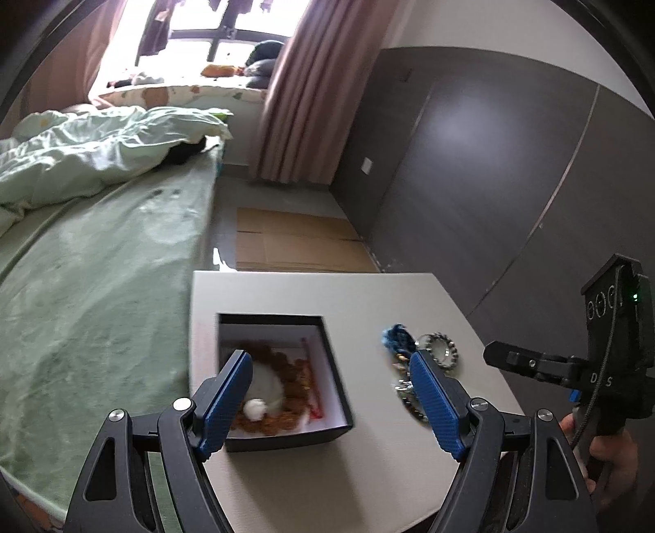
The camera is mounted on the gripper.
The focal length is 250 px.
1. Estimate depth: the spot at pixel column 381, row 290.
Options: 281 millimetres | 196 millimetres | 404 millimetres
404 millimetres
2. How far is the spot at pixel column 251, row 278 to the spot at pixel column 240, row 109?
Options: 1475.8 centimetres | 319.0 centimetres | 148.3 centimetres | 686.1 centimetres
148.3 centimetres
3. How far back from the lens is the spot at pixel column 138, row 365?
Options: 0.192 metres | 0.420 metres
0.192 metres
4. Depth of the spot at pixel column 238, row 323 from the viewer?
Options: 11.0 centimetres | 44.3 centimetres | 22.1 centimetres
22.1 centimetres
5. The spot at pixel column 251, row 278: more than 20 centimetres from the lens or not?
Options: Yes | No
Yes
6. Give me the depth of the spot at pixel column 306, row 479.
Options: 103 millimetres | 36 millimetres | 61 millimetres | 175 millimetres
175 millimetres
